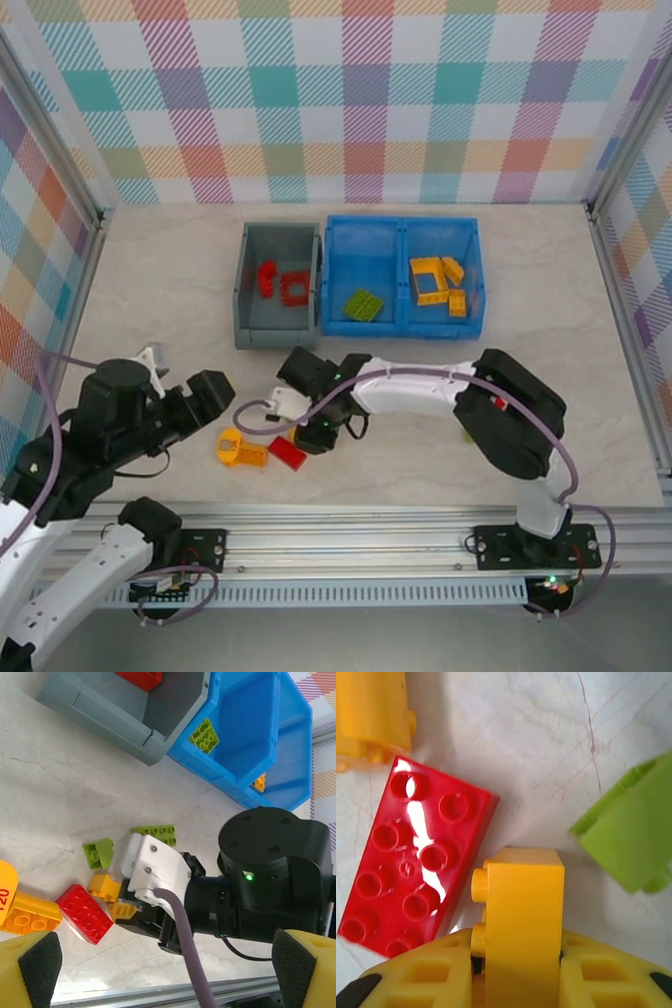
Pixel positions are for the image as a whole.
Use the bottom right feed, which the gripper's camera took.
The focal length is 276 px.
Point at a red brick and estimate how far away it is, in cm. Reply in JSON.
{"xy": [415, 861], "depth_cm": 8.5}
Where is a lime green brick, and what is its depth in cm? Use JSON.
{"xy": [654, 829], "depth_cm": 6.4}
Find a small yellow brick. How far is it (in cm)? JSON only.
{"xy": [523, 909], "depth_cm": 6.7}
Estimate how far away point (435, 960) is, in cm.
7.0
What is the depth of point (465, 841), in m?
0.083
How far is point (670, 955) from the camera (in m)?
0.098
